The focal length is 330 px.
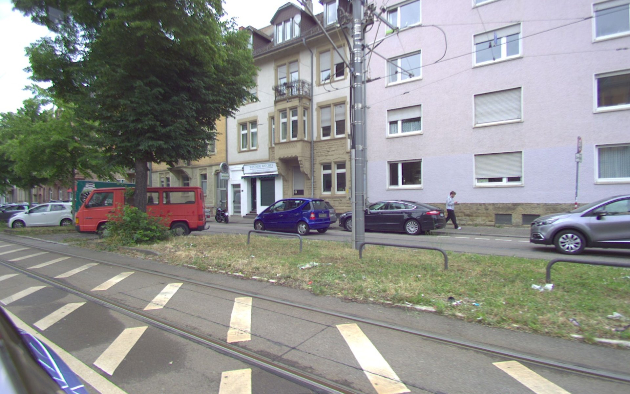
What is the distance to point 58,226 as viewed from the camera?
737 inches

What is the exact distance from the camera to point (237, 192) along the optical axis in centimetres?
2724

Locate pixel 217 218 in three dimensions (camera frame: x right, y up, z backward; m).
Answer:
(-6.57, -1.54, -23.07)

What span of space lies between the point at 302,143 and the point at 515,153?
38.6 feet

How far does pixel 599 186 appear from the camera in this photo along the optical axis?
44.1 feet

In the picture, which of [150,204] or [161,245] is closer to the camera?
[161,245]

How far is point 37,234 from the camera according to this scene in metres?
15.6

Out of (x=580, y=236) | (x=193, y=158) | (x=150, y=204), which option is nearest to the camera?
(x=580, y=236)

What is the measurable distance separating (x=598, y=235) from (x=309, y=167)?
51.6 ft

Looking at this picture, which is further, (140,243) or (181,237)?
(181,237)

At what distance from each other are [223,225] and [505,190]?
51.7ft

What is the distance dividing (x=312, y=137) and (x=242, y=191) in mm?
7560

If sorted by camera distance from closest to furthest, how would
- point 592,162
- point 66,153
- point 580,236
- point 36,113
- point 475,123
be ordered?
point 580,236 < point 592,162 < point 475,123 < point 66,153 < point 36,113

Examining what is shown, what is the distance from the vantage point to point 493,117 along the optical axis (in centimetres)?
1573

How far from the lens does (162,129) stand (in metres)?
10.0

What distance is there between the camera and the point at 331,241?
1144 cm

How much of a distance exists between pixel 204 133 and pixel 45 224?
13292mm

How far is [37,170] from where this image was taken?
16132 millimetres

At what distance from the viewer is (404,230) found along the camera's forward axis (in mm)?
13734

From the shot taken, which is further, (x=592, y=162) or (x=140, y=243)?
(x=592, y=162)

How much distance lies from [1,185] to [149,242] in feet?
91.7

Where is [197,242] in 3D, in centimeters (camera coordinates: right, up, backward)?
(-343, -137, -995)

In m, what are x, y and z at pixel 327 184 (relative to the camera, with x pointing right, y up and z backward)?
(1.27, 0.77, -23.16)
